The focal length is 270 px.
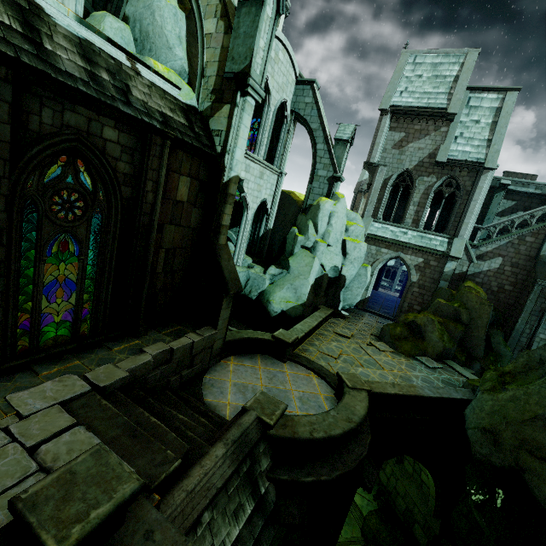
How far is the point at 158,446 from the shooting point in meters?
4.85

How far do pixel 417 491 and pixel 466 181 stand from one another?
2005cm

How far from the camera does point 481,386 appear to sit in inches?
401

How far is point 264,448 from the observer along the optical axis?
6.62m

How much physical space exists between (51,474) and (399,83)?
28.8m

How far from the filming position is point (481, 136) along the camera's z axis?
20.0 metres

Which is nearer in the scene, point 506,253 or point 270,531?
point 270,531

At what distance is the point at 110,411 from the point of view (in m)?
5.33

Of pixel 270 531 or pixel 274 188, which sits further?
pixel 274 188

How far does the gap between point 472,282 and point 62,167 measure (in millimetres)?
23457

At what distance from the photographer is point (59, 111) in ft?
16.9

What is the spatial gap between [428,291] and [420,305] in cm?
130

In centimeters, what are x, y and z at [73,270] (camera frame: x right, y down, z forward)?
(-606, -9, 830)

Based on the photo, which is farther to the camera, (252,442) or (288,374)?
(288,374)

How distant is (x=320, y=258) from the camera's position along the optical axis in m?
18.5

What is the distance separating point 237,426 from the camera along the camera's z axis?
625 centimetres

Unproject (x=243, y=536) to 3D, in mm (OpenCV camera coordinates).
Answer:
(-575, 5144, 5336)

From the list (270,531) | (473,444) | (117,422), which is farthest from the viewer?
(473,444)

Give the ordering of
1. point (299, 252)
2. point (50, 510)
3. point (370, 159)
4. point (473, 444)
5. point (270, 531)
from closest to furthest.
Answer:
point (50, 510), point (270, 531), point (473, 444), point (299, 252), point (370, 159)

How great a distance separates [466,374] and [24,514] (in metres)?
18.0

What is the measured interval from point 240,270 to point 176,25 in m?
13.0

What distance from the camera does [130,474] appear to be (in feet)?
11.1

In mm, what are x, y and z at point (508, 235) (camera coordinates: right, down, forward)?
(16909, -2670, 19641)
